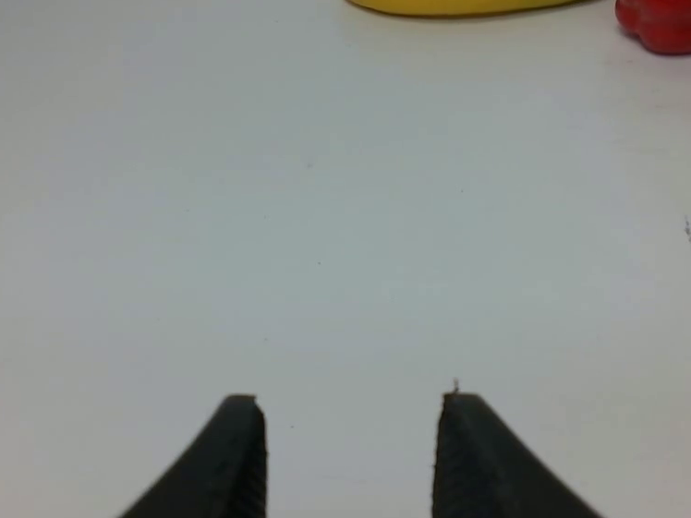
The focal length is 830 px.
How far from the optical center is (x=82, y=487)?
257 millimetres

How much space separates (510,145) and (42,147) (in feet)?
0.721

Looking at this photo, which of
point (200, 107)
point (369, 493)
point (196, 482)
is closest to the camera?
point (196, 482)

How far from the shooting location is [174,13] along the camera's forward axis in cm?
49.4

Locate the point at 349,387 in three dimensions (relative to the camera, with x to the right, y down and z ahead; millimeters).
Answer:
(1, 44, 286)

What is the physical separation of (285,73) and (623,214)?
190 mm

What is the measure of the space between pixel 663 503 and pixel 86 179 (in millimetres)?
265

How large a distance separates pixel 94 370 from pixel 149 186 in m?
0.105

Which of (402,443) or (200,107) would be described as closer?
(402,443)

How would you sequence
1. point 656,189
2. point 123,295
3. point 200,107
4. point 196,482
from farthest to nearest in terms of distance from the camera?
1. point 200,107
2. point 656,189
3. point 123,295
4. point 196,482

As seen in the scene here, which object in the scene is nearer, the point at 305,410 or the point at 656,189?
the point at 305,410

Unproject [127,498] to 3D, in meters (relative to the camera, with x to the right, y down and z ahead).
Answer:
(-0.067, 0.073, 0.255)

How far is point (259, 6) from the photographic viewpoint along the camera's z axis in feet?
1.636

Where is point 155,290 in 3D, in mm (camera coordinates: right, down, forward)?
(-73, 12, 321)

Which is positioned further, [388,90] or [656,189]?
[388,90]

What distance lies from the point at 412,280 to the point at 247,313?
0.215 feet

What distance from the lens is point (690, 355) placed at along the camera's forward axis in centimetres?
29.7

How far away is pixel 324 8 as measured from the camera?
1.626 feet

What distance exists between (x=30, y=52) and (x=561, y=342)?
330 millimetres

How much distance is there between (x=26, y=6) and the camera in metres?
0.502

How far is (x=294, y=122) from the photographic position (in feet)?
1.334

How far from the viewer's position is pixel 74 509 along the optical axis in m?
0.252

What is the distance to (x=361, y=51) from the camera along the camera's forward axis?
1.501 feet
